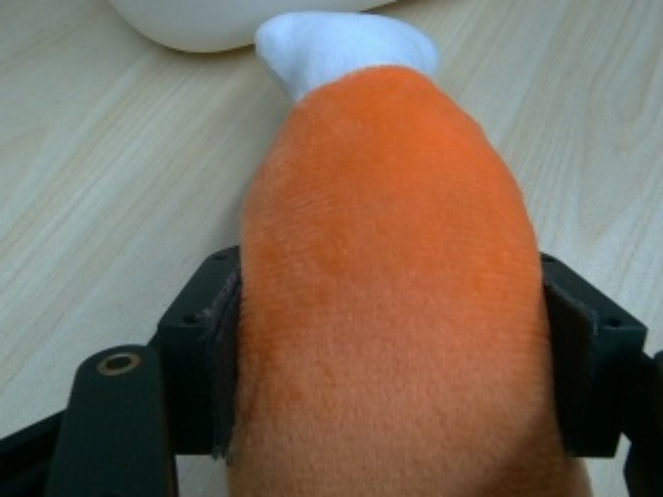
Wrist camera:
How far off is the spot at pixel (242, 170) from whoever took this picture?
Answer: 14.3cm
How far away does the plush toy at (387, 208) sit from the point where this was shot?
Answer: 7.2cm
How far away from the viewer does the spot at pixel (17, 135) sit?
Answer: 14.5cm
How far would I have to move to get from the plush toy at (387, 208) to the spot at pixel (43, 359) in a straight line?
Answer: 10.2cm
